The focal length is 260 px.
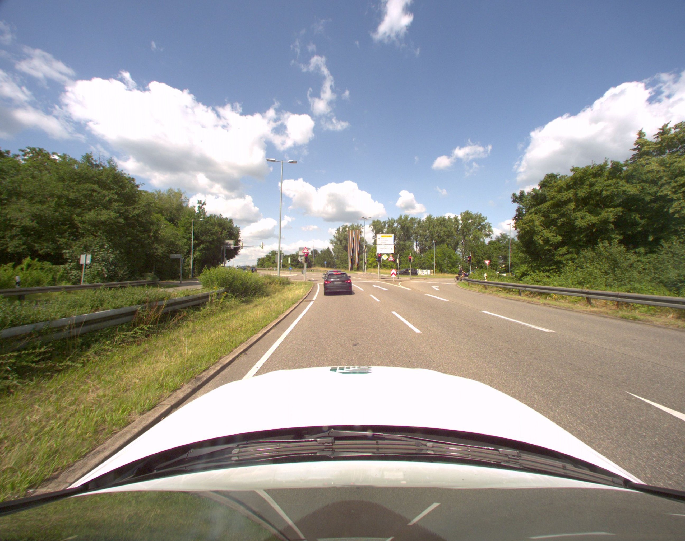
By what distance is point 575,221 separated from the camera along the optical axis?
19998 millimetres

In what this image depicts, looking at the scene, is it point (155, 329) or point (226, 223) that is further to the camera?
point (226, 223)

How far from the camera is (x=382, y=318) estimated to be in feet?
26.2

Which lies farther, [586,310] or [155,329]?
[586,310]

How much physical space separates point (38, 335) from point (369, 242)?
31208 mm

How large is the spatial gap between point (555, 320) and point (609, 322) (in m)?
1.50

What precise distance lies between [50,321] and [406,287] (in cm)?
1864

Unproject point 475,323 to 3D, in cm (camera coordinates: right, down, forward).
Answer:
(355, 149, 707)

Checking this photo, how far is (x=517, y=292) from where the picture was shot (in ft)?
48.8

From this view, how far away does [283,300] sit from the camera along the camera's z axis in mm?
11832

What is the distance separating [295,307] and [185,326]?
187 inches

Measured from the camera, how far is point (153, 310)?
512cm

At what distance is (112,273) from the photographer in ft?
62.6

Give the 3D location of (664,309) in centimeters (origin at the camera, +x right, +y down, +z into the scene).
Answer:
(985, 124, 797)

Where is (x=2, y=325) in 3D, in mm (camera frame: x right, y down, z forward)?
(-4018, 652, 2985)

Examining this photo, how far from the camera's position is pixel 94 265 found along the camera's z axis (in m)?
18.2

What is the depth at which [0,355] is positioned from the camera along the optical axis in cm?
295

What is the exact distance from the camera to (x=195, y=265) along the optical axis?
1631 inches

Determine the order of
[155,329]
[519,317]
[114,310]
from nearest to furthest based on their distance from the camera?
[114,310] < [155,329] < [519,317]

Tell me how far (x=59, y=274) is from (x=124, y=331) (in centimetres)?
1904

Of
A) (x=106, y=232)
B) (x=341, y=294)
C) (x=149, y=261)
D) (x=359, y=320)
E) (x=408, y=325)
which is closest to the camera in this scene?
(x=408, y=325)

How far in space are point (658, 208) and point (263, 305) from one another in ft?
90.3

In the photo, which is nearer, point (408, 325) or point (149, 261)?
point (408, 325)
